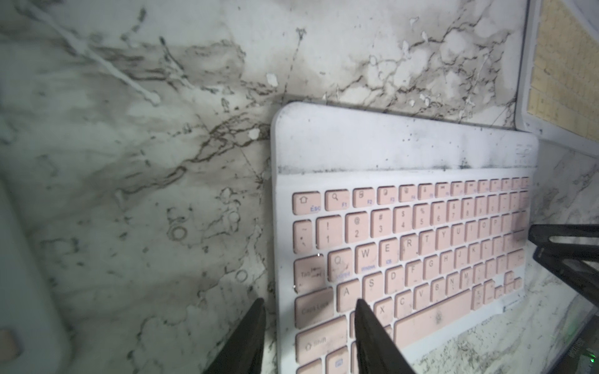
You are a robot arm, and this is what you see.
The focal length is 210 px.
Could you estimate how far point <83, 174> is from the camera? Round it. It's roughly 3 inches from the lens.
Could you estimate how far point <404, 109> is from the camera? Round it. It's roughly 5 inches from the lens.
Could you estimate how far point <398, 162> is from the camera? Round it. It's roughly 4 inches from the lens.
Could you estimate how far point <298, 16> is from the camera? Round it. It's roughly 4 inches from the lens.
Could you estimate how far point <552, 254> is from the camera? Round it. It's roughly 6 inches from the lens.
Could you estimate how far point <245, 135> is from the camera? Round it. It's roughly 3 inches from the lens.
